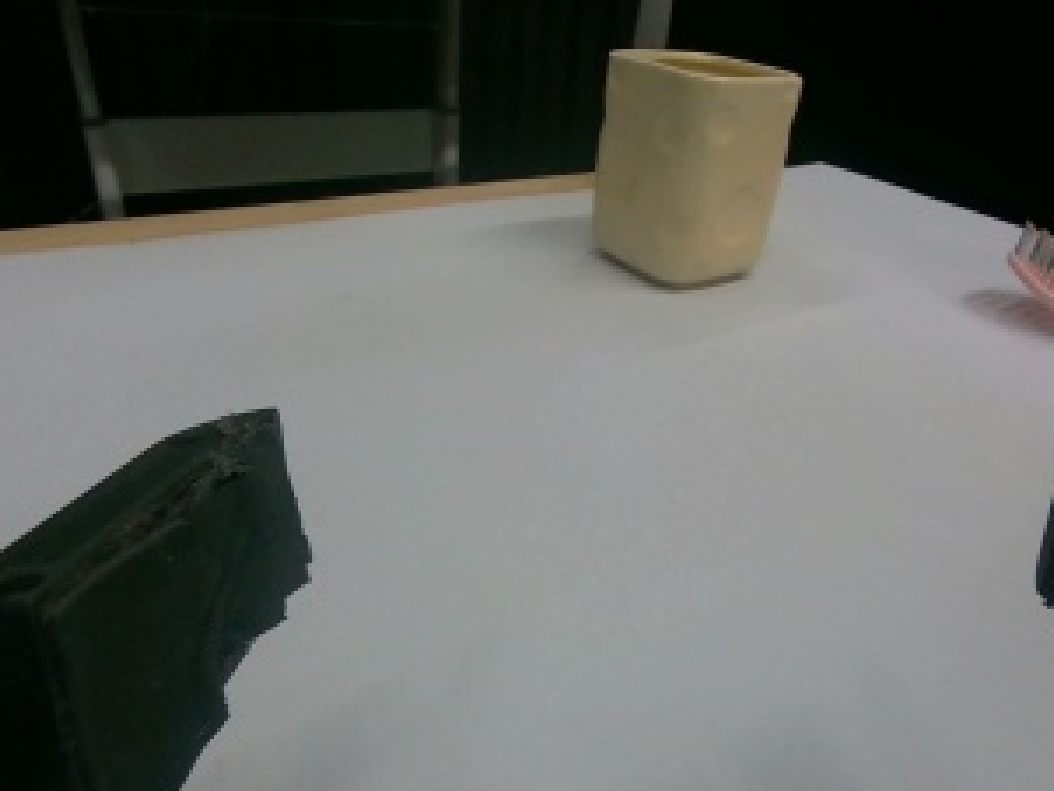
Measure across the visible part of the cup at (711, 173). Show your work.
Physical size ≈ 9.7 cm
Edges: (602, 152), (777, 187)
Apparent size = sqrt((777 - 602)^2 + (187 - 152)^2) = 178 px
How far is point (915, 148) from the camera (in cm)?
115.9
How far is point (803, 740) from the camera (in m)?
0.180
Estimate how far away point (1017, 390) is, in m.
0.360
